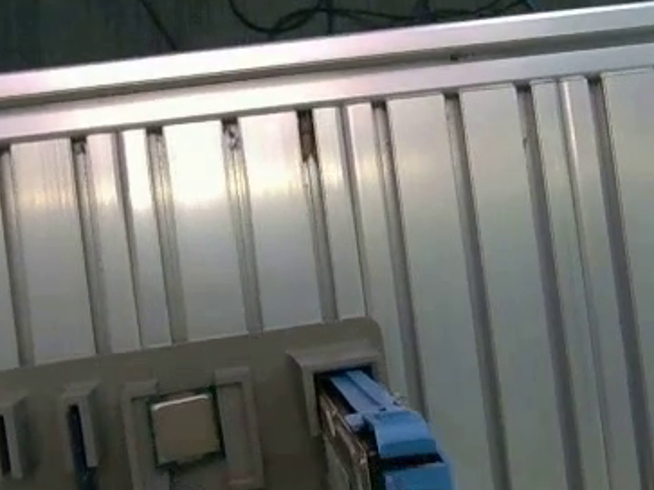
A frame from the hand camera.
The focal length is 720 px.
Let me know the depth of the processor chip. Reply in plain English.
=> Seen from the camera, the processor chip lies at a depth of 355 millimeters.
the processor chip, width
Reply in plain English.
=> To grasp the processor chip, the gripper must open about 31 millimeters.
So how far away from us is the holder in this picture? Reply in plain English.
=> The holder sits 360 millimeters from the camera.
